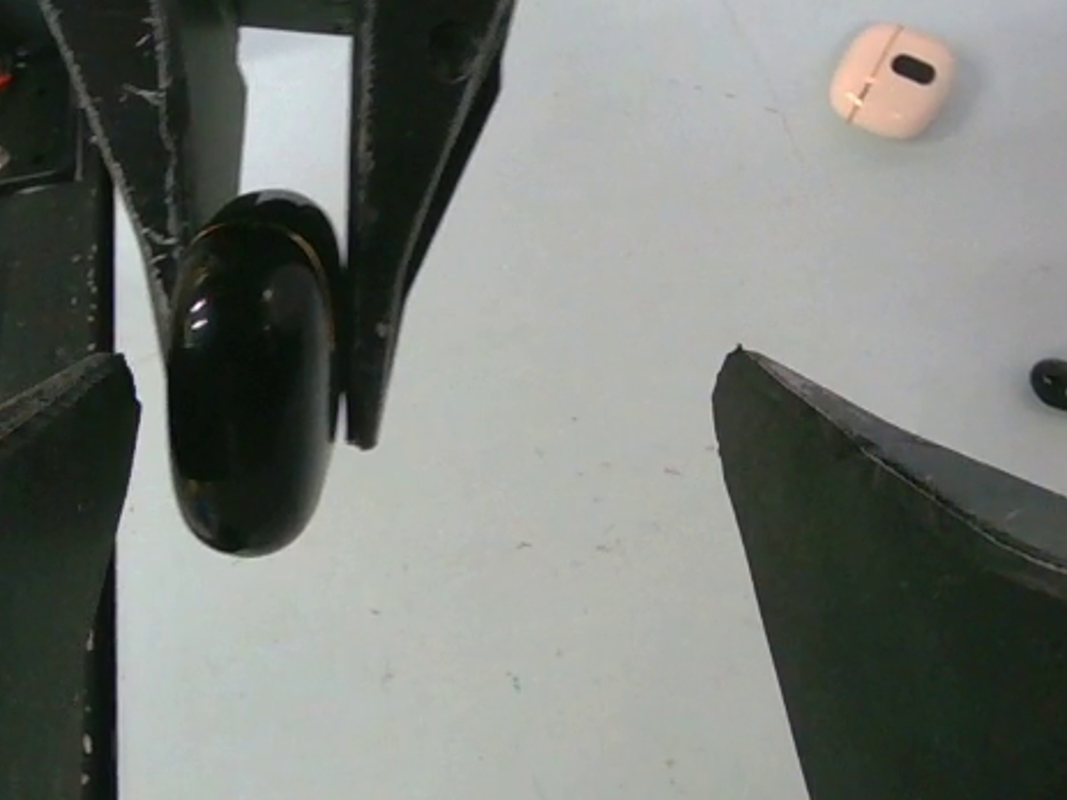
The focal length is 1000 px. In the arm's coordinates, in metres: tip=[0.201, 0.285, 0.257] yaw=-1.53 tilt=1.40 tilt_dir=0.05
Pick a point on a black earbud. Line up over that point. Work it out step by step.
Black earbud: pixel (252, 303)
Going straight down, the gripper lands at: (479, 637)
Offset right in the picture ~ -0.022 m
Offset up in the picture ~ 0.004 m
Picture right, in the arm's axes = (cos(yaw), sin(yaw)) = (cos(-1.53), sin(-1.53)) = (0.041, -0.999)
Picture up, in the arm's axes = (-sin(yaw), cos(yaw)) = (0.999, 0.041)
Move = offset right * picture right + offset up * picture up = -0.022 * (0.041, -0.999) + 0.004 * (0.999, 0.041) = (0.003, 0.022) m
Target = tip + move = (0.201, 0.285) + (0.003, 0.022) = (0.204, 0.307) m
Length of the move = sqrt(0.003**2 + 0.022**2) = 0.022 m
Lined up already (within 0.02 m)? 0.022 >= 0.02, so no
